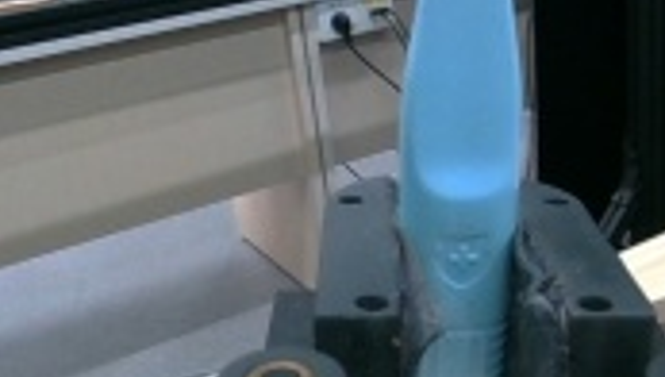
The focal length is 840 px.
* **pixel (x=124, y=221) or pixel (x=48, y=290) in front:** pixel (x=124, y=221)
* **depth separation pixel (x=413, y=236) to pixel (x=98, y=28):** 0.9 meters
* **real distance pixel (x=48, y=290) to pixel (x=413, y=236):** 2.4 meters
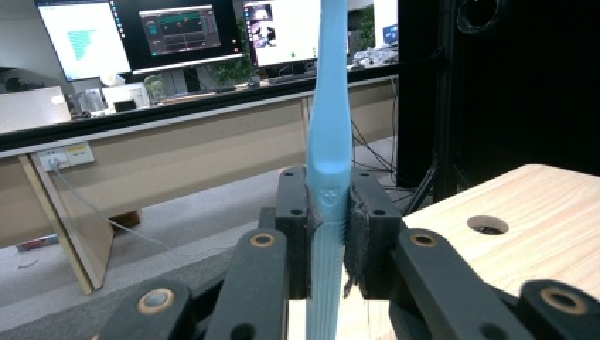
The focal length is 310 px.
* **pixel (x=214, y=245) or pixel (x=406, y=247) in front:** pixel (x=406, y=247)
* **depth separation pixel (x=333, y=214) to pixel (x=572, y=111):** 0.9 meters
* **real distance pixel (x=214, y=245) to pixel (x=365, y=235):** 1.8 meters
